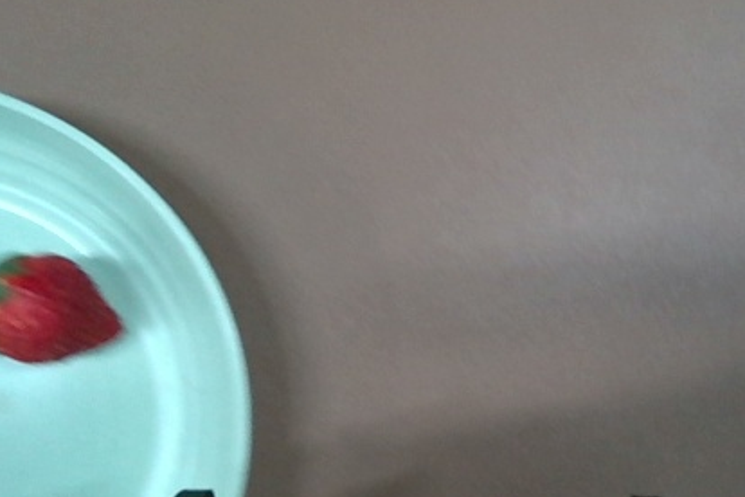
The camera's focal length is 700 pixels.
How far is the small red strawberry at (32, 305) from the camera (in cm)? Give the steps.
Actual size ≈ 3.0 cm
Endpoints: (2, 263), (69, 355)
Size in pixels = √((69 − 2)² + (355 − 263)²) = 114 px
Distance = focal length × actual size / size in pixels = 700 × 3.0 / 114 = 18.4 cm
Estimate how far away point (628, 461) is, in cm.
25.2
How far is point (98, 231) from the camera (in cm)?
21.2
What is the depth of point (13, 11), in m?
0.218
